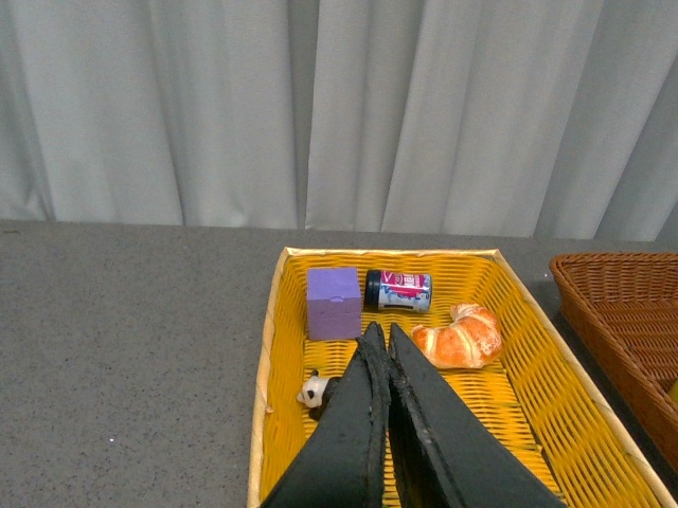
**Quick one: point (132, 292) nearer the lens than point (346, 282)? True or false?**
false

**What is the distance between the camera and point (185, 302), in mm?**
~527 mm

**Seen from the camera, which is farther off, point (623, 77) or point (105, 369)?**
point (623, 77)

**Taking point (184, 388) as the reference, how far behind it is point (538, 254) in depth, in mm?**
~258 mm

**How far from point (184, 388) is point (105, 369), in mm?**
~90 mm

